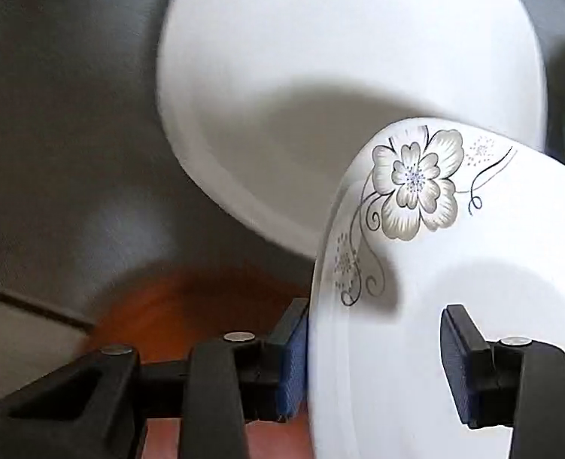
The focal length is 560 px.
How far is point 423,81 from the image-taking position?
0.296 metres

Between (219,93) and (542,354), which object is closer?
(542,354)

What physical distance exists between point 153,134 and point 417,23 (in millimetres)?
161

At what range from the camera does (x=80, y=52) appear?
0.818 ft

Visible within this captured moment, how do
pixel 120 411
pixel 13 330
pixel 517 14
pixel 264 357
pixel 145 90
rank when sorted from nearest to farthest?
pixel 120 411, pixel 264 357, pixel 13 330, pixel 145 90, pixel 517 14

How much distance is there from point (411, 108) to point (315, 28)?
0.220ft

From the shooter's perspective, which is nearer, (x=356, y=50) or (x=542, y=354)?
(x=542, y=354)

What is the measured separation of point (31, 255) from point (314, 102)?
155 mm

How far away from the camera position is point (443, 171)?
0.186 metres

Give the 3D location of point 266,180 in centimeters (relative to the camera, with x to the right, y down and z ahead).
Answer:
(-0.7, -2.2, 25.6)

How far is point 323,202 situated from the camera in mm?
264

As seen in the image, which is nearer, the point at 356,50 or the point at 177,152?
the point at 177,152

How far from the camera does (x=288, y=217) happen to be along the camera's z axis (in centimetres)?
25.0

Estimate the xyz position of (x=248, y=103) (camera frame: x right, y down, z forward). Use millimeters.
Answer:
(-17, -60, 265)

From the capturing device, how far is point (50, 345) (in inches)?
9.11

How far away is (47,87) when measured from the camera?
24.4 cm

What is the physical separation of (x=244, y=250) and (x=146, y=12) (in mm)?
127

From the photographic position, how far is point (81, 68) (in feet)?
0.817

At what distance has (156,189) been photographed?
9.97 inches

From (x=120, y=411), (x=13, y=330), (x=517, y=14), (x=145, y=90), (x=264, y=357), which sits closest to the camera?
(x=120, y=411)

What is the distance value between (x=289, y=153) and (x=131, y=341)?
0.114m

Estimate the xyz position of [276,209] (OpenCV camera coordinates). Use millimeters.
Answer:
(-3, -9, 250)

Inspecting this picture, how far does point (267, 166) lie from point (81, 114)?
9.1cm
